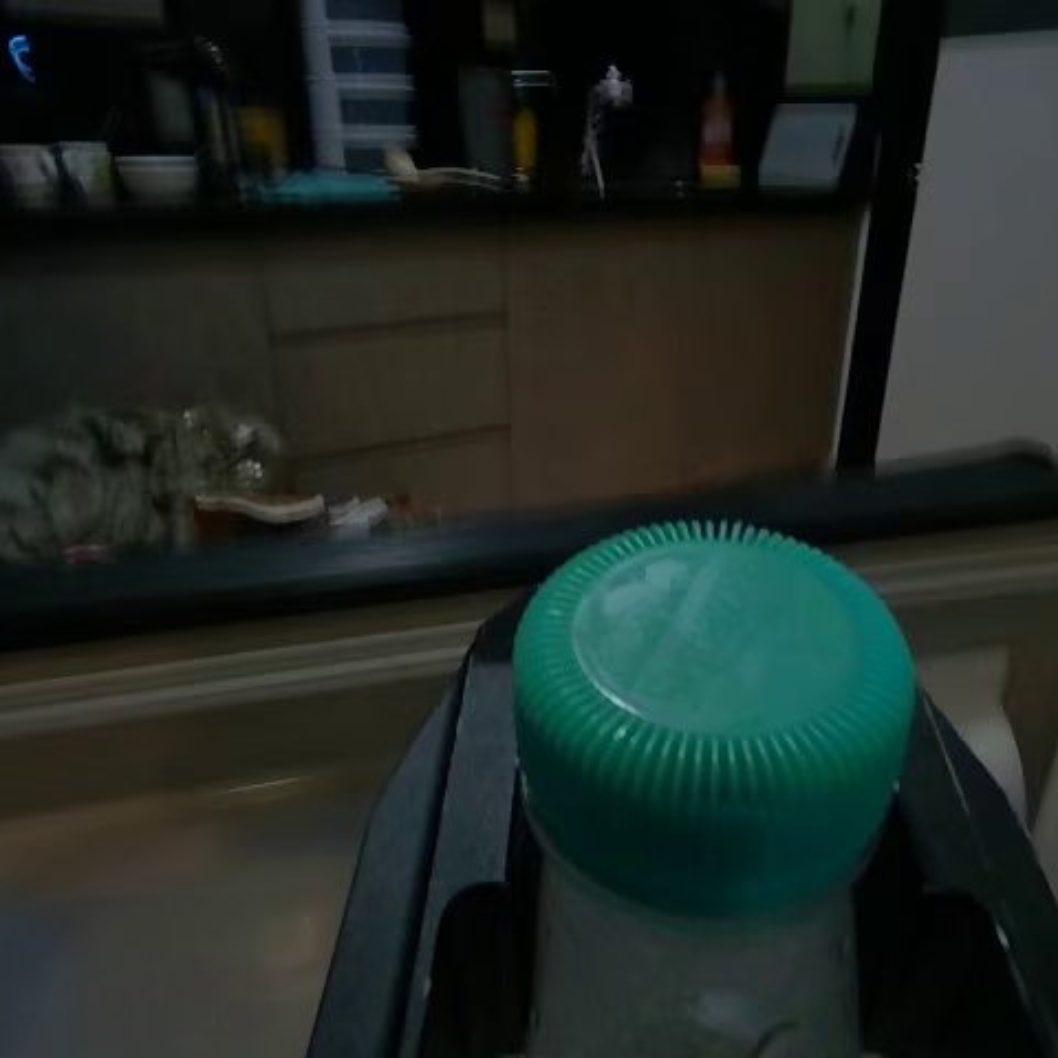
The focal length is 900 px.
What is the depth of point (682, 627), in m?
0.067
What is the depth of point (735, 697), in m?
0.063
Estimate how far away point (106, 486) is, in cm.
130.5
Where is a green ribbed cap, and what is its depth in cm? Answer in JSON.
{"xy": [717, 682], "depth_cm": 6.4}
